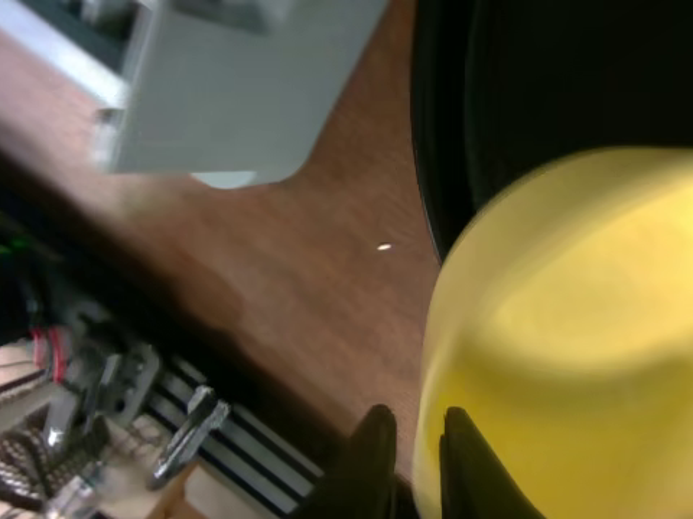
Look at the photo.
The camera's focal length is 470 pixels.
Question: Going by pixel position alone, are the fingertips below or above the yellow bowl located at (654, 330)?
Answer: below

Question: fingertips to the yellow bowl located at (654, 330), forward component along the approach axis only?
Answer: 4.2 cm

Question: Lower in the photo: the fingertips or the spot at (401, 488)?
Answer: the spot at (401, 488)

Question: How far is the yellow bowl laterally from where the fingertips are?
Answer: right by 6.9 cm

